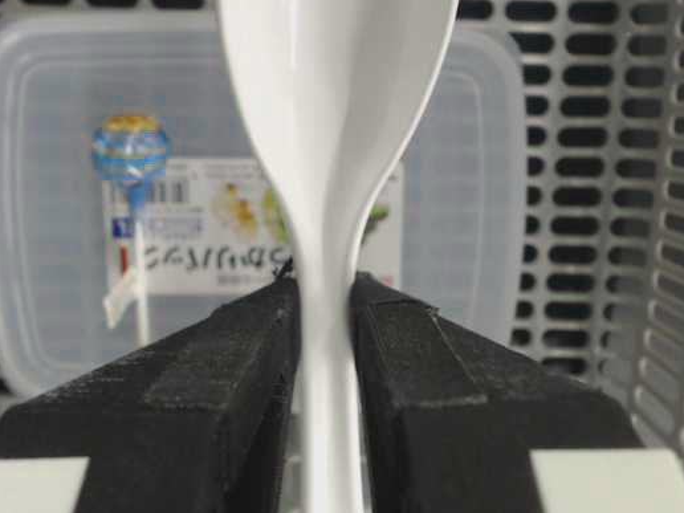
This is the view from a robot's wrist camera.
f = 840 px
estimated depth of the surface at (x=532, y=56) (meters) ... 0.389
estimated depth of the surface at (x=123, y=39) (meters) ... 0.309
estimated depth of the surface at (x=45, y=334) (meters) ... 0.330
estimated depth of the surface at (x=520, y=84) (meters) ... 0.319
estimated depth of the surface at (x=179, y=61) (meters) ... 0.312
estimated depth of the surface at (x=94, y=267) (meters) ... 0.325
